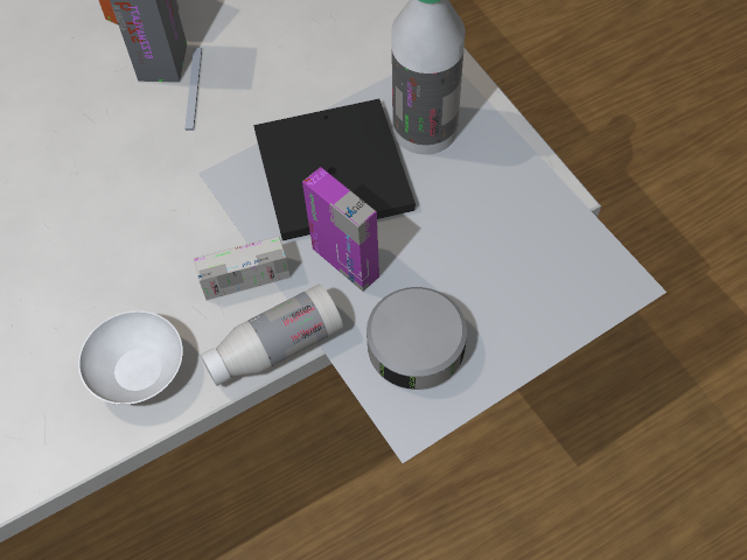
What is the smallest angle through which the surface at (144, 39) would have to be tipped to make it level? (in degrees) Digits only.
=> 90
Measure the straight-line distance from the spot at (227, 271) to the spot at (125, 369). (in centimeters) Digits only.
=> 12.0
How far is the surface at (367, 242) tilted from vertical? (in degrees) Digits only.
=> 0
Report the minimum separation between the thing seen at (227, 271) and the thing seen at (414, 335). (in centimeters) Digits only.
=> 9.1
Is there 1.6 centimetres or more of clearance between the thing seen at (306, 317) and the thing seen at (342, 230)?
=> Yep
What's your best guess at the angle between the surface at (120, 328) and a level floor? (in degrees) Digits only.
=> 51
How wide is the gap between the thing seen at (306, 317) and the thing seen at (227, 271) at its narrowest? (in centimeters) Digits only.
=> 3.4
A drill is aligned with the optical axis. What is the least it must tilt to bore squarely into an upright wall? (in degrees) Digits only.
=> 60
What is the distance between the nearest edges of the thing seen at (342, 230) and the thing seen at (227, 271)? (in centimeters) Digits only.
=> 2.7
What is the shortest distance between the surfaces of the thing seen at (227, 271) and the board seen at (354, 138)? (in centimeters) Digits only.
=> 1.7
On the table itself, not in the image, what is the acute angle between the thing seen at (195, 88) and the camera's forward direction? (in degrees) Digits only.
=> 2
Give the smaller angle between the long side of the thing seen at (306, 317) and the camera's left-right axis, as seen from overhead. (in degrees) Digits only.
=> 30
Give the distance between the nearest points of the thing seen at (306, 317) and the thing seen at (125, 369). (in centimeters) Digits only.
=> 1.4
